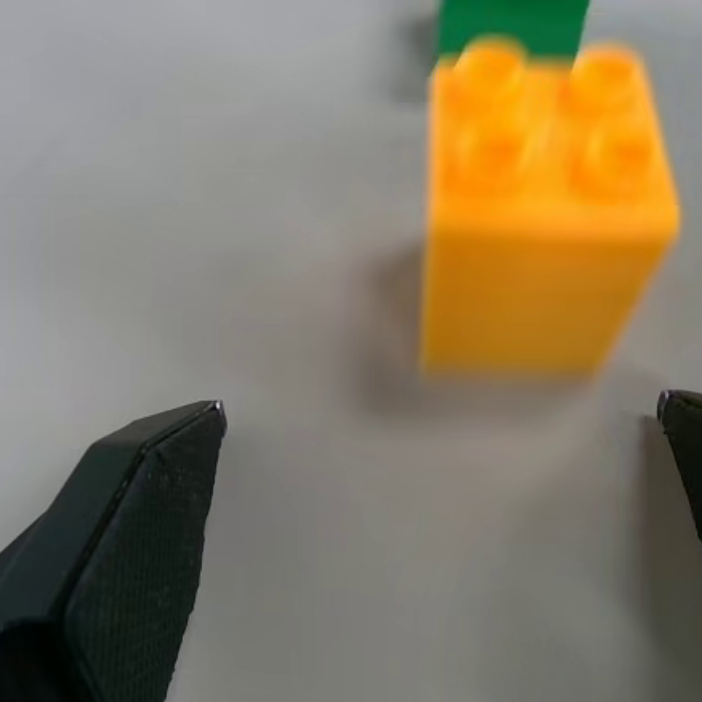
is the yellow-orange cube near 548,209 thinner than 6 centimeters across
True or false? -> true
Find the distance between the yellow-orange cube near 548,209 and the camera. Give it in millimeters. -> I'd estimate 79 millimeters.
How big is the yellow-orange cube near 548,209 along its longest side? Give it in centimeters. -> It comes to about 4.7 centimeters.
